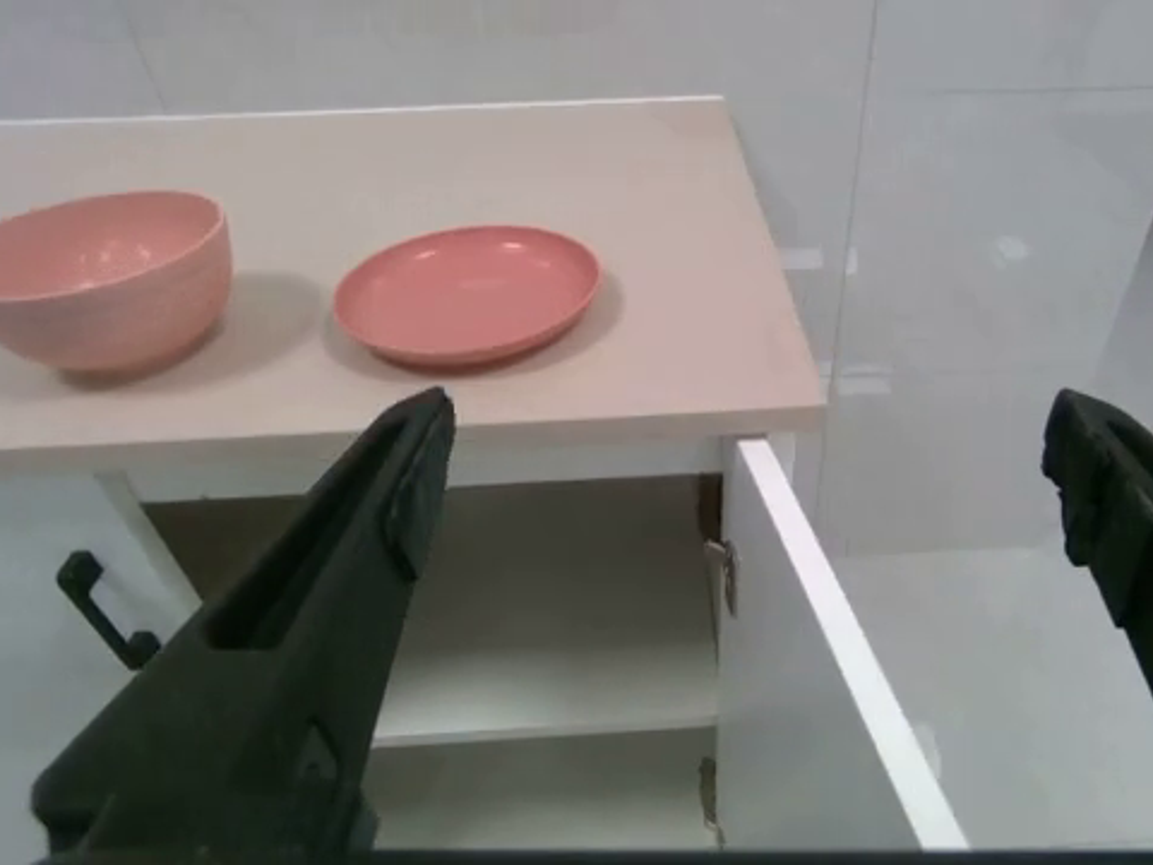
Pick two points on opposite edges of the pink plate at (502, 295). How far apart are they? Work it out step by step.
Physical span ~ 16.6 cm
Edge pixels: (337, 295), (594, 295)
Apparent span = 594 - 337 = 257 px
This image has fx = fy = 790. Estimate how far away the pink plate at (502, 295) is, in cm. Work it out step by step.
Depth = focal length * physical span / apparent span = 790 * 16.6 / 257 = 51.0 cm
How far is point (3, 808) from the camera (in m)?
0.687
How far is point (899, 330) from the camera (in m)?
1.128
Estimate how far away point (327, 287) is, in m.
0.551
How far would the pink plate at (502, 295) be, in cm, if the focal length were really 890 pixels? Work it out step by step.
Depth = focal length * physical span / apparent span = 890 * 16.6 / 257 = 57.5 cm
